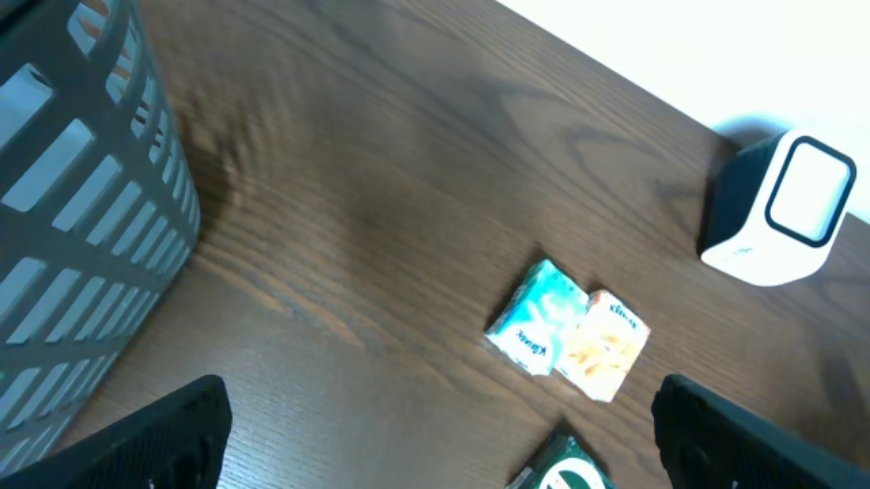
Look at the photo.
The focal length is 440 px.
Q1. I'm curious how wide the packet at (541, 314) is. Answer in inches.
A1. 2in

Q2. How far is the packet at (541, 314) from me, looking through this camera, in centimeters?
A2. 33cm

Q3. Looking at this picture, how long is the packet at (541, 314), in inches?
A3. 3in

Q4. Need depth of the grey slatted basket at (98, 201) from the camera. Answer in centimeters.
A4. 16cm

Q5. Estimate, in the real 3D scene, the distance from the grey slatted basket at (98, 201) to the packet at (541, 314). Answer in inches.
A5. 11in

